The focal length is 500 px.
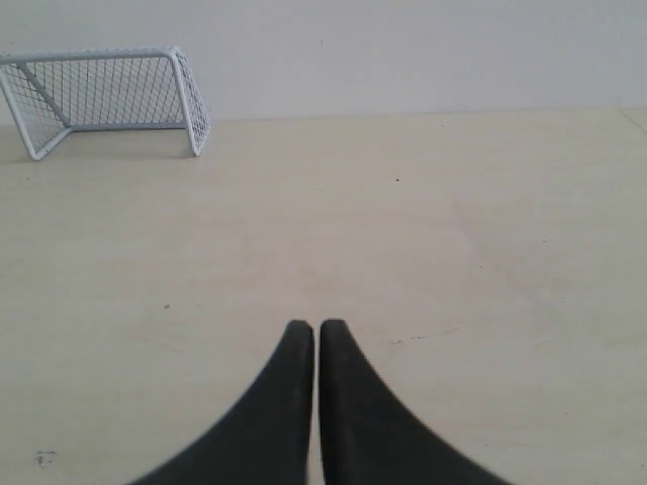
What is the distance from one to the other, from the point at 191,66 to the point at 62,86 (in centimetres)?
16.1

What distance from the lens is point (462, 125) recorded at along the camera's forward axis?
63.1 centimetres

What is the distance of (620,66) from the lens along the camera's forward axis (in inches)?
24.11

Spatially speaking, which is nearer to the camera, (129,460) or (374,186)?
(129,460)

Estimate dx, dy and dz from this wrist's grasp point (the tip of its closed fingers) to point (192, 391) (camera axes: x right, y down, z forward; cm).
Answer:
(-8.1, 7.7, 19.9)

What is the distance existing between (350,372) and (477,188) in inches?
17.56

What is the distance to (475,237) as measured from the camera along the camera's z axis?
1.433ft

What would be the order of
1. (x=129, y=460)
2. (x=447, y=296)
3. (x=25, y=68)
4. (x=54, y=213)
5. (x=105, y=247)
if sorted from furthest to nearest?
(x=25, y=68) > (x=54, y=213) > (x=105, y=247) > (x=447, y=296) > (x=129, y=460)

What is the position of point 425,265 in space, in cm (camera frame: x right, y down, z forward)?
(8.5, 3.6, 40.9)

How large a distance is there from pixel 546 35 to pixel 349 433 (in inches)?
25.03

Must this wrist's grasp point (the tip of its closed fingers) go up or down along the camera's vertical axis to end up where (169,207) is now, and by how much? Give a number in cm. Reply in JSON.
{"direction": "up", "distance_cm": 4.6}

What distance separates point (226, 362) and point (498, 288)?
0.686 ft

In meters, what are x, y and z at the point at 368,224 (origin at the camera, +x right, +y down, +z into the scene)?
(0.044, 0.003, 0.460)

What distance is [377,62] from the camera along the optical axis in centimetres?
62.0

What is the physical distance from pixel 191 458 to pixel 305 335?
0.143ft

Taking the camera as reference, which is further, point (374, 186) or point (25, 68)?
point (25, 68)

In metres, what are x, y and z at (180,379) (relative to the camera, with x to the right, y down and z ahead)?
(-0.092, 0.103, 0.327)

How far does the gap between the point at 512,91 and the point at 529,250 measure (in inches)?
11.65

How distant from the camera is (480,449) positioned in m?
0.279

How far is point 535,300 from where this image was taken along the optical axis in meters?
0.371

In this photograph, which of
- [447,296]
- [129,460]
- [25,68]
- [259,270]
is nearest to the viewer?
[129,460]

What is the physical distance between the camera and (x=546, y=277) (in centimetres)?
39.1

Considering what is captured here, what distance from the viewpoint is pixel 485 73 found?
62.4cm

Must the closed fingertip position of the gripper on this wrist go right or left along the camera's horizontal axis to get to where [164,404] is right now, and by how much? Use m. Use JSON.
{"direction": "left", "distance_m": 0.097}

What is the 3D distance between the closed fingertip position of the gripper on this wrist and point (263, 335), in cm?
24.3

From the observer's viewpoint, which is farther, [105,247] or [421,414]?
[105,247]

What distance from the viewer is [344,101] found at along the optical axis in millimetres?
654
